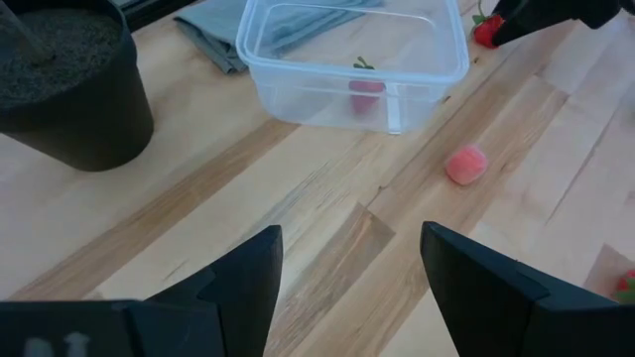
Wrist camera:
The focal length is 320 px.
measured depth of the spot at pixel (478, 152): 276 mm.
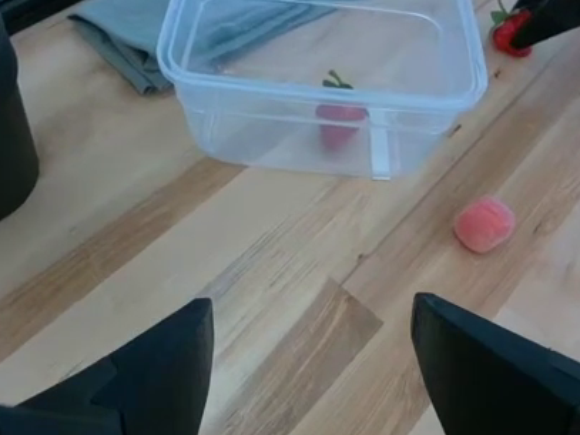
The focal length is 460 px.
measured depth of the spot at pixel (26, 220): 276 mm.
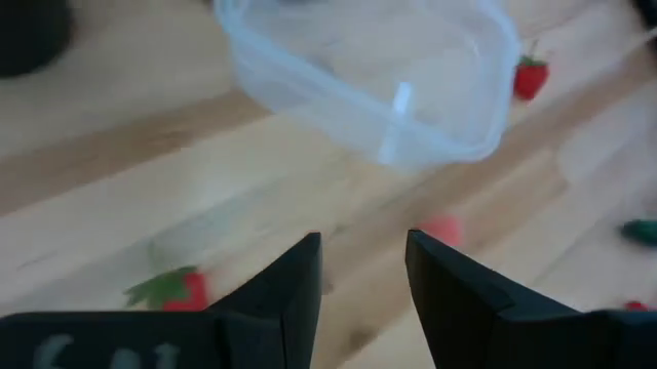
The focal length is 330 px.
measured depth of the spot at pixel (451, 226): 246 mm.
